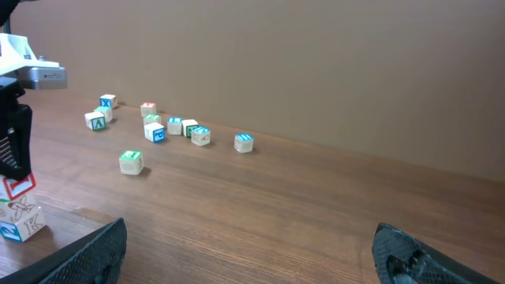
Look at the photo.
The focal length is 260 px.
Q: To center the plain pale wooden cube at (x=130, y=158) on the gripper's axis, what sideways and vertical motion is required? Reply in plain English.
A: To center the plain pale wooden cube at (x=130, y=158) on the tool axis, the gripper moves 201 mm left and 132 mm down.
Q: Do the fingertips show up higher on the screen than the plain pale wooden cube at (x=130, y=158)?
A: No.
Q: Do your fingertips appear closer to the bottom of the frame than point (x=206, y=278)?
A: No.
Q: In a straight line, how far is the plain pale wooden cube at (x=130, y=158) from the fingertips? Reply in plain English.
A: The distance from the fingertips to the plain pale wooden cube at (x=130, y=158) is 385 mm.
